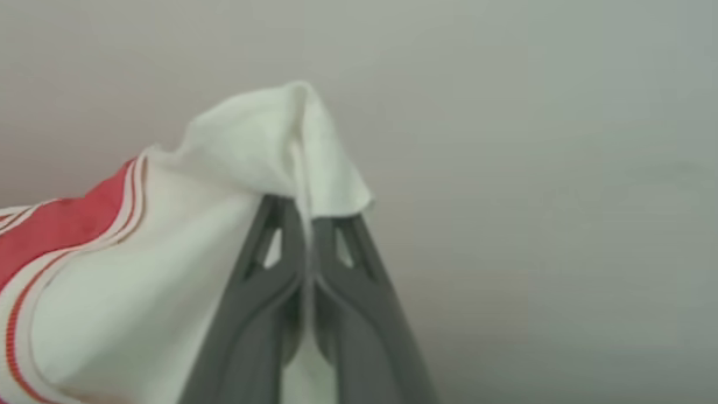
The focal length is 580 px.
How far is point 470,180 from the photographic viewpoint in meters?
0.342

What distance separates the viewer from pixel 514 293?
15.57 inches

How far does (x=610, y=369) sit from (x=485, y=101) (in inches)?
9.24

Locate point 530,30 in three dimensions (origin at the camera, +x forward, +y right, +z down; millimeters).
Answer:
(275, 82, -82)

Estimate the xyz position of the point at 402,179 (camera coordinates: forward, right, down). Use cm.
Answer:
(34.3, 2.5, -1.4)

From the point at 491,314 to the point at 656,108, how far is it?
0.175 metres

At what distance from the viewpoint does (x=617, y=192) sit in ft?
1.129

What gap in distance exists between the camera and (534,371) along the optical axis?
0.430m

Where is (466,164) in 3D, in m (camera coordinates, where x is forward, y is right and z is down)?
(0.333, 0.061, -0.022)

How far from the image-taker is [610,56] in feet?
0.930

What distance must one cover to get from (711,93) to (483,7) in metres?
0.127

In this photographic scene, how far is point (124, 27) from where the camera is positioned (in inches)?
10.89

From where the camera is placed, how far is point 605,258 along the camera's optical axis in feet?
1.226

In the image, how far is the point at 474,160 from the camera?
1.085 feet

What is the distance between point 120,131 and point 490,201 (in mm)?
225

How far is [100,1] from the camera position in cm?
26.8

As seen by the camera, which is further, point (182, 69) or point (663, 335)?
point (663, 335)

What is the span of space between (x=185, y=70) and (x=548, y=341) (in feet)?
0.992

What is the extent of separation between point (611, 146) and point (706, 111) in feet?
0.156
